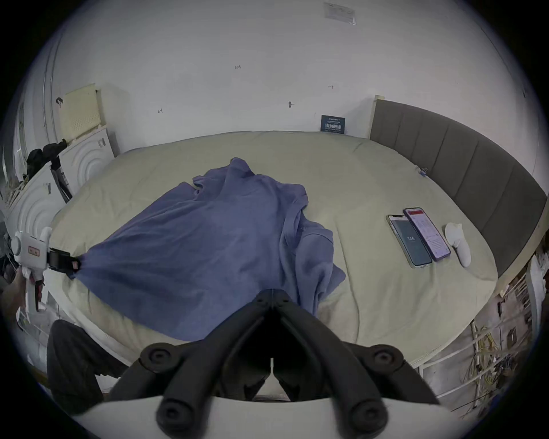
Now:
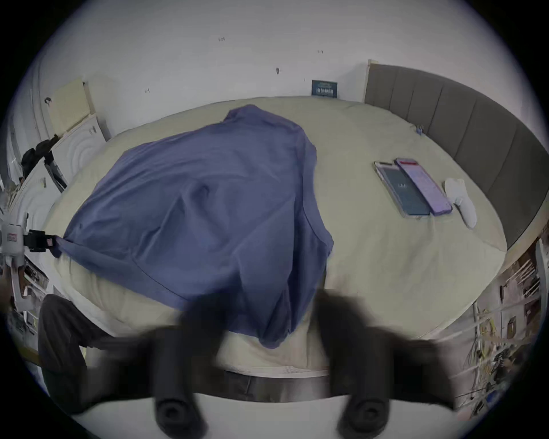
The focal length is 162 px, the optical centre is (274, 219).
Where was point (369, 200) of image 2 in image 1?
[386, 255]
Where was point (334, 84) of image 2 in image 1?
[342, 119]
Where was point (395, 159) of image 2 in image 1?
[405, 210]
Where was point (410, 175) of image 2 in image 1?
[417, 225]
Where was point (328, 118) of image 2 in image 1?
[344, 164]
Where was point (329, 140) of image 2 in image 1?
[350, 192]
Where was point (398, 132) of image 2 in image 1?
[405, 176]
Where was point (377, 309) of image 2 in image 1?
[394, 340]
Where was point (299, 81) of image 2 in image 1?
[310, 116]
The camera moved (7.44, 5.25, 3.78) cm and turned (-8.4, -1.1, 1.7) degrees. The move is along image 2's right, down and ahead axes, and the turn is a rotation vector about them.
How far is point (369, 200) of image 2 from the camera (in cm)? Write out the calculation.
Match in image 1: (386, 255)
Lens distortion: too large to triangulate
Depth by eye: about 21.7 cm
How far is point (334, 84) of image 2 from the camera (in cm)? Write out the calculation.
Match in image 1: (342, 119)
Lens distortion: too large to triangulate
Depth by eye: about 79.0 cm
